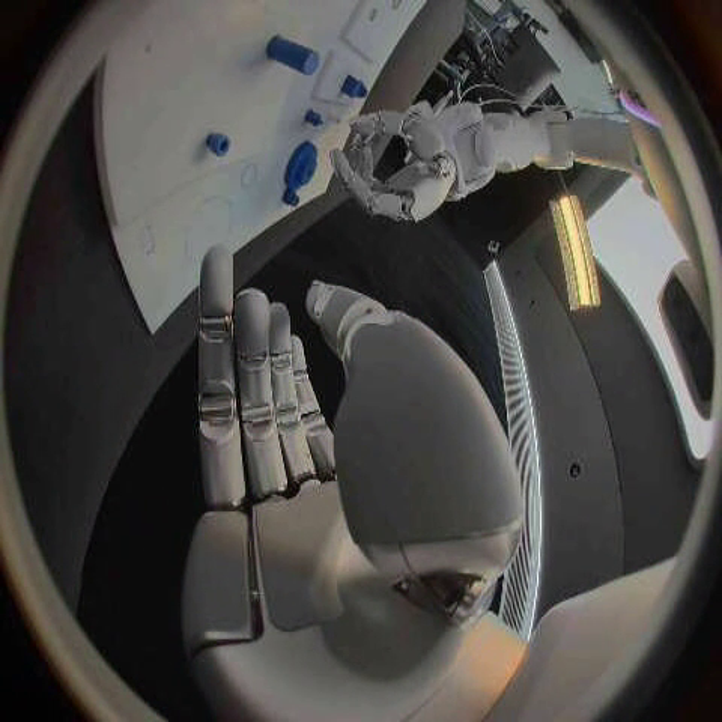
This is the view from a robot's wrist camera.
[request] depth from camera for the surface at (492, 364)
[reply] The distance from the camera to the surface at (492, 364) is 1.73 m.
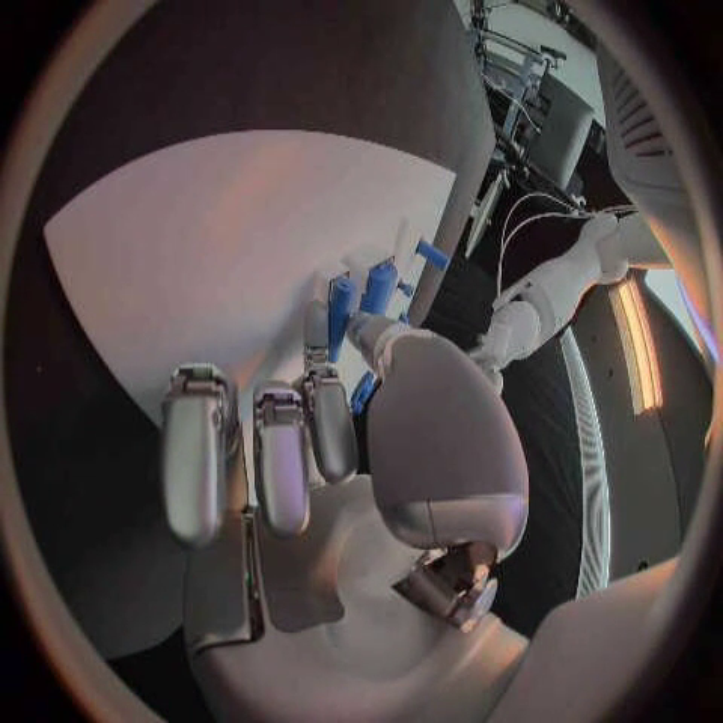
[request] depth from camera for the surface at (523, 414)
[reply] The distance from the camera to the surface at (523, 414) is 1.19 m.
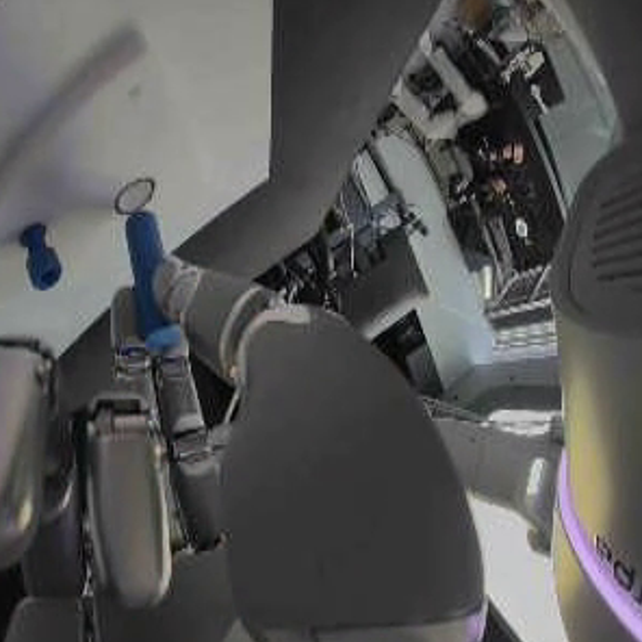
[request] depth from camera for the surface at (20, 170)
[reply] The distance from the camera to the surface at (20, 170) is 0.06 m.
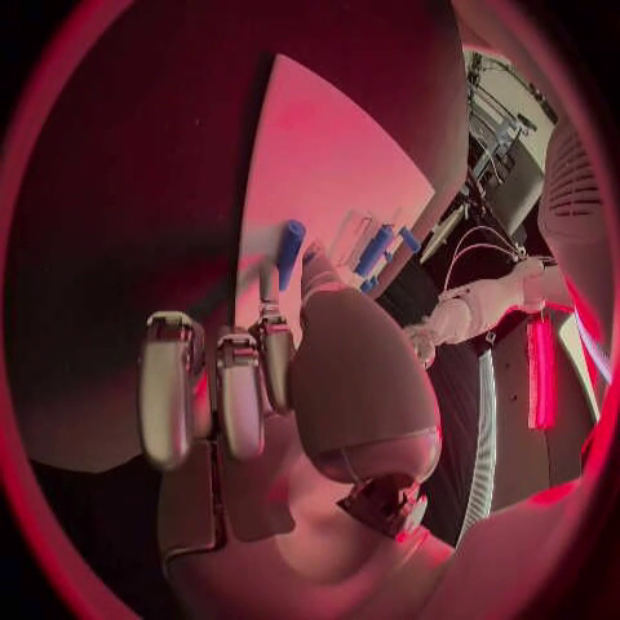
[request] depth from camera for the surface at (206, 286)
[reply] The distance from the camera to the surface at (206, 286) is 0.11 m.
